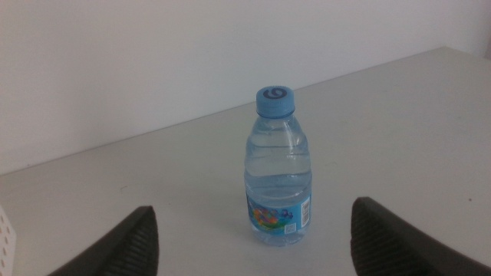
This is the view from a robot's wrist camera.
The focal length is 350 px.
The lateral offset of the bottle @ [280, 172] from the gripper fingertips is 3 cm right.
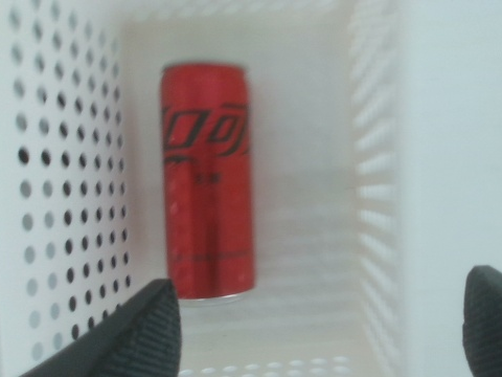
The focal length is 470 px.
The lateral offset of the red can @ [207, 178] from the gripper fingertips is 6 cm left.
